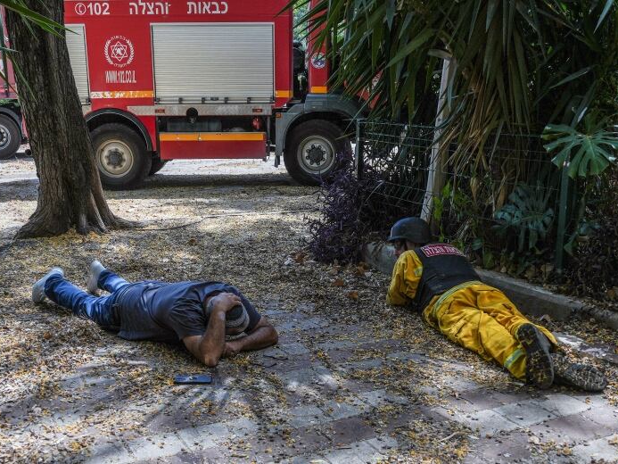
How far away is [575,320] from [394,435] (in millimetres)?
1989

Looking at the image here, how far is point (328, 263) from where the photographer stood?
6338 millimetres

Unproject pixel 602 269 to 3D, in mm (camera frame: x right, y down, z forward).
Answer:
(1890, 238, 4459)

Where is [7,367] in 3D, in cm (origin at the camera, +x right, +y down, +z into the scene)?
(-163, 73, 379)

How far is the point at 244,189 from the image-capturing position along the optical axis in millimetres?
11284

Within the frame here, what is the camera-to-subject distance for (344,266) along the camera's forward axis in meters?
6.27

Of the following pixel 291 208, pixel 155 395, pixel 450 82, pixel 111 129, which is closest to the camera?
pixel 155 395

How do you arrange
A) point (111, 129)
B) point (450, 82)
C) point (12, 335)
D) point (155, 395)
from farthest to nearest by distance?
point (111, 129) > point (450, 82) > point (12, 335) > point (155, 395)

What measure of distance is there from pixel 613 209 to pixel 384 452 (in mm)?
2450

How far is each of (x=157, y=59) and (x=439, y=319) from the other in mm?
8139

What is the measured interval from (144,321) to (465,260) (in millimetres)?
2159

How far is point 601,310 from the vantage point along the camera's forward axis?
442 cm

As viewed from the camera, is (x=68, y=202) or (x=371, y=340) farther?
(x=68, y=202)

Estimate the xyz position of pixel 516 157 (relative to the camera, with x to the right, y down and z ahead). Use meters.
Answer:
(1.56, -0.56, 5.20)

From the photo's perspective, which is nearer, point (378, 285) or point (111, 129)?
point (378, 285)

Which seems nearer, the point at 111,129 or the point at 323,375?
the point at 323,375

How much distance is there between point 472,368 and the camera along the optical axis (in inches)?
153

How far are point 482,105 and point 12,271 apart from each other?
4.14m

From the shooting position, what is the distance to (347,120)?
1005cm

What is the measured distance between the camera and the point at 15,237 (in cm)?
722

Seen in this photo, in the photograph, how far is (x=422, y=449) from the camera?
2.97 metres

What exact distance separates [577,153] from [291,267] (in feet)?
8.99

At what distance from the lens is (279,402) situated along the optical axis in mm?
3425
